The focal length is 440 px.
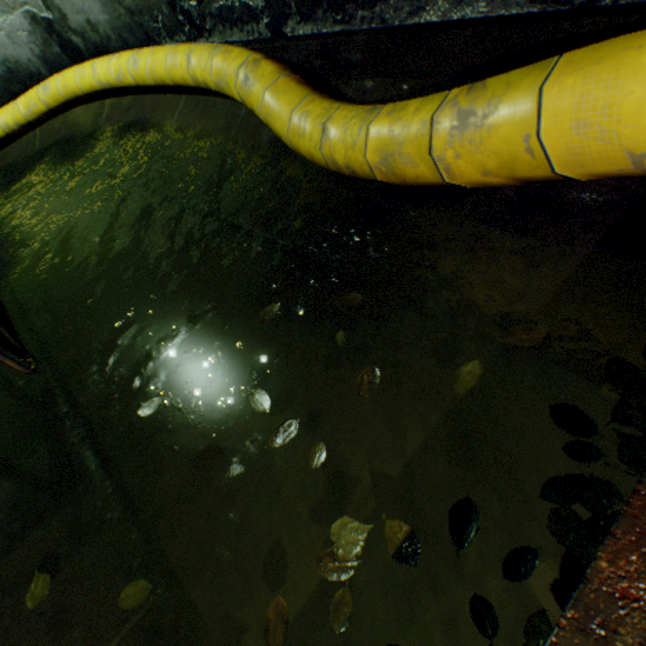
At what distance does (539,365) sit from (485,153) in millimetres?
880

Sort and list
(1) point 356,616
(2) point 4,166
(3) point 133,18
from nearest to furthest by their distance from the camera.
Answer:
(1) point 356,616, (3) point 133,18, (2) point 4,166

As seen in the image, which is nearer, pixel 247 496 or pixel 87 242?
pixel 247 496

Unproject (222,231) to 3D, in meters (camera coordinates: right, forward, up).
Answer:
(-0.82, 3.46, 0.75)

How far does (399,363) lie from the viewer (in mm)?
2203

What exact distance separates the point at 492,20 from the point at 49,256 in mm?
4490

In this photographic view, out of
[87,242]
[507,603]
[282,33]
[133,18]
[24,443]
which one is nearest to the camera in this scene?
[507,603]

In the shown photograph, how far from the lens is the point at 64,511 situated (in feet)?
7.43

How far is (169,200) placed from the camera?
4.12 meters

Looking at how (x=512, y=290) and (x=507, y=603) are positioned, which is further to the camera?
(x=512, y=290)

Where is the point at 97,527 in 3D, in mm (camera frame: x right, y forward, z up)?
(-1101, 2142, -986)

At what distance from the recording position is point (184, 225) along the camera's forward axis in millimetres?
3747

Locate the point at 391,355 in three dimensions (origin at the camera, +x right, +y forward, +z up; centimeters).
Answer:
(33, 225, -15)

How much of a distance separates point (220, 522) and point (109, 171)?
4419mm

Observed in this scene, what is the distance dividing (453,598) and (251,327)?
5.49 feet

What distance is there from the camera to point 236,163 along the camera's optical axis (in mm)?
3678

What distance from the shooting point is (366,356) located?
229 centimetres

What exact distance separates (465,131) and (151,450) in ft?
7.31

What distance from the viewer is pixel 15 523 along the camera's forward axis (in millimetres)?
2299

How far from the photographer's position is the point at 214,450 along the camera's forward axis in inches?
90.9

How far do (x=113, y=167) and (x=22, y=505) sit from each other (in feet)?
12.8

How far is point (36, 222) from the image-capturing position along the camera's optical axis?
17.0 feet

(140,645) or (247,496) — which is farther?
(247,496)
